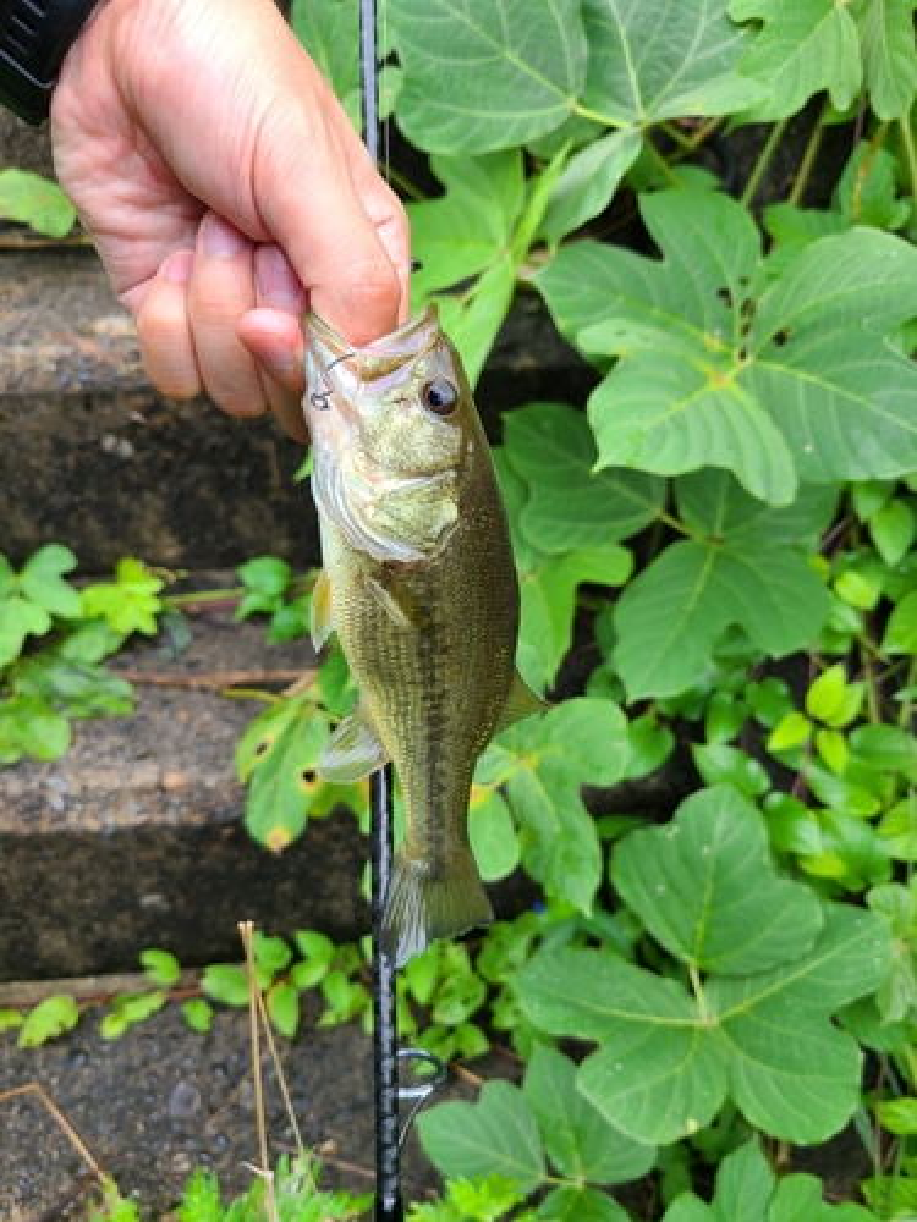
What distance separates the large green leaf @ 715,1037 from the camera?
56.9 cm

